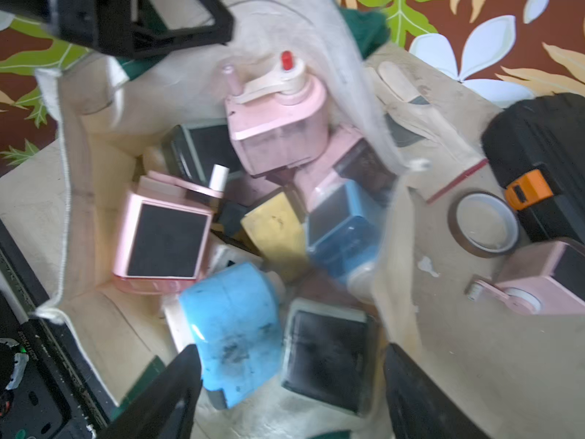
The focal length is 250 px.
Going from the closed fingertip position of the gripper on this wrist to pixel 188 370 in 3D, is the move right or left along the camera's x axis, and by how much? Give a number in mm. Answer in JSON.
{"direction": "left", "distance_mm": 36}

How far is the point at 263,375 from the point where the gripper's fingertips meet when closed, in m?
0.094

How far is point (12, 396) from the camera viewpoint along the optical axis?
27.4 centimetres

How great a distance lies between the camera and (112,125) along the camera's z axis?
178 mm

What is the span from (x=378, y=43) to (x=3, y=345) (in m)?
0.466

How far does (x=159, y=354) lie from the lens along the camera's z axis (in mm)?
169

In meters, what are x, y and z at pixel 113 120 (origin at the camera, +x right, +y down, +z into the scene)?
(-0.127, -0.066, 0.174)

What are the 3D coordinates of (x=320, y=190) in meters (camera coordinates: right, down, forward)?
(0.026, -0.025, 0.231)

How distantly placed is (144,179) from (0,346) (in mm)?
285

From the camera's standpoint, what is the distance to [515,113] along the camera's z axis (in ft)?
1.161

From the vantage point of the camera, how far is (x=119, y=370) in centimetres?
14.5

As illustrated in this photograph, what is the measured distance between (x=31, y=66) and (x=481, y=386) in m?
0.750

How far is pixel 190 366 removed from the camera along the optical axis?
8.6 cm

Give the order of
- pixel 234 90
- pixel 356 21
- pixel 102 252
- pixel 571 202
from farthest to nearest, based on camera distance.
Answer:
pixel 571 202, pixel 234 90, pixel 102 252, pixel 356 21

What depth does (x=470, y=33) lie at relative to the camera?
42.0 cm

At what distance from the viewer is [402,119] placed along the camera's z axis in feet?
1.344

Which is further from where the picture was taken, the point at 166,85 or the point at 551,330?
the point at 551,330

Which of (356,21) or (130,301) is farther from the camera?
(130,301)

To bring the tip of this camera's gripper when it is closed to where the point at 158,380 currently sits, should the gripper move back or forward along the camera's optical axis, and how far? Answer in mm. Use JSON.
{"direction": "back", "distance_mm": 22}

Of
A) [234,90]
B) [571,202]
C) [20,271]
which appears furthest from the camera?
[20,271]

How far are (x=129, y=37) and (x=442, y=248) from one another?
0.393 metres

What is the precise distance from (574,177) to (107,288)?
0.511 meters

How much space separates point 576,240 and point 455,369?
0.666ft

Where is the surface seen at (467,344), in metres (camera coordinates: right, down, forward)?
(0.218, 0.145, 0.308)

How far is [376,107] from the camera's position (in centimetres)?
13.7

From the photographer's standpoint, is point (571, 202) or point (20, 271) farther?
point (20, 271)

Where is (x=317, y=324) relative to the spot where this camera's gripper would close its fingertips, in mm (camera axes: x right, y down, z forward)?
(16, 13, 64)
